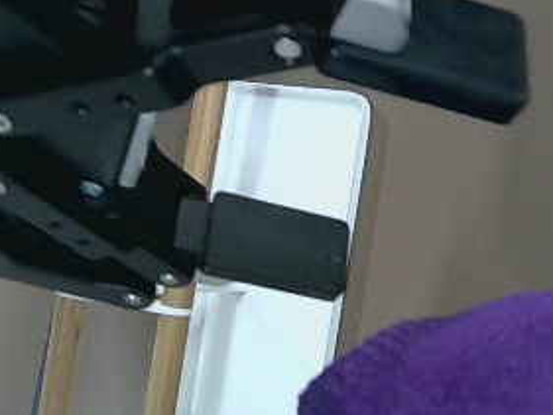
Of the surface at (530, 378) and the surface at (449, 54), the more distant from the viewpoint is the surface at (530, 378).
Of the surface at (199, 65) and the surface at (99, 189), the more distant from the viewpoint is the surface at (99, 189).
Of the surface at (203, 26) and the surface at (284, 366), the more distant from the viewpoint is the surface at (284, 366).
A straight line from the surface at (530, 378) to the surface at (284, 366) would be 32.3 centimetres long.
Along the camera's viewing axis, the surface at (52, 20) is 16.4 centimetres out.
